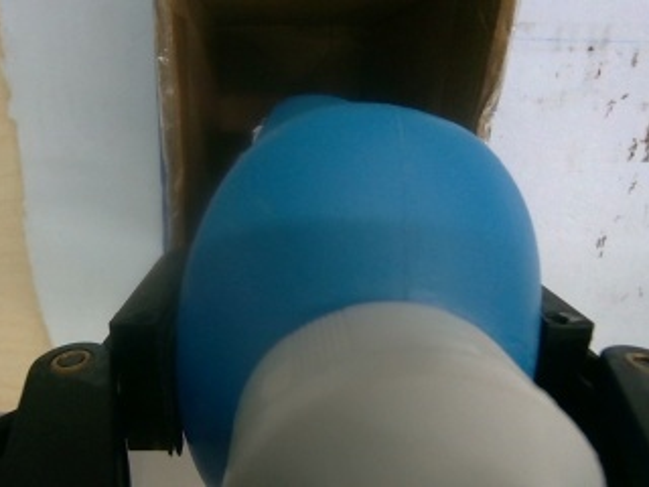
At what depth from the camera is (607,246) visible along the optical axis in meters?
0.348

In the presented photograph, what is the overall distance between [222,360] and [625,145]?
1.149 ft

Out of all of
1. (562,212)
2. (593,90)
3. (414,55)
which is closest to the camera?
(414,55)

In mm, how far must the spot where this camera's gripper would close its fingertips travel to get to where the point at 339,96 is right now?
200

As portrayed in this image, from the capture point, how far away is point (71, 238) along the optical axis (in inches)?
11.78

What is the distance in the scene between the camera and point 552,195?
1.079 feet

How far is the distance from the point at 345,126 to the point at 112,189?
0.264 meters

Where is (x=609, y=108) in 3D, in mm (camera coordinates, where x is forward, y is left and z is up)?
(315, -192, 91)

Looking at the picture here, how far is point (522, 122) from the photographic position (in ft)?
1.014

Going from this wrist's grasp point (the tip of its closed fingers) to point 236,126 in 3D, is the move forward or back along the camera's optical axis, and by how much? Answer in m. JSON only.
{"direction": "forward", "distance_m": 0.170}

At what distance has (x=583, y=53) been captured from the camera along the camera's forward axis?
30.1 centimetres

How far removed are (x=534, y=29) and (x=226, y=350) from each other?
0.307 meters

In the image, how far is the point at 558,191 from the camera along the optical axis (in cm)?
32.9

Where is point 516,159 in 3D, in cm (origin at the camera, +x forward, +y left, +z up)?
(31.7, -13.1, 5.8)

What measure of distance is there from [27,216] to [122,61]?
5.05 inches

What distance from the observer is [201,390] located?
0.074 m

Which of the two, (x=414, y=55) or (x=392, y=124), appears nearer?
(x=392, y=124)

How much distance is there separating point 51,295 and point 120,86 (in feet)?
0.535

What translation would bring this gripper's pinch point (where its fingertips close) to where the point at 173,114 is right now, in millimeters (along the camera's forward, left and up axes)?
(12, 43, 45)

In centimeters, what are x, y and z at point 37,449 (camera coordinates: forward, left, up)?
(5.1, 3.5, -2.5)

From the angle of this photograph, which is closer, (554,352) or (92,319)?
(554,352)

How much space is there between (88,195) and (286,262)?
10.81 inches

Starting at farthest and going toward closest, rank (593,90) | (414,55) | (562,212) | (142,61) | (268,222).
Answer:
1. (562,212)
2. (593,90)
3. (142,61)
4. (414,55)
5. (268,222)

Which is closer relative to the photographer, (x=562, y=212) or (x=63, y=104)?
(x=63, y=104)

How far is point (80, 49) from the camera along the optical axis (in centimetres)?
26.3

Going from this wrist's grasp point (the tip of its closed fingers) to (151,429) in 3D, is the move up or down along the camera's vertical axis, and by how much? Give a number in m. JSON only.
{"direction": "down", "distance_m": 0.025}

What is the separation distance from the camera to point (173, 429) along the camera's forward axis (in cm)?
7.6
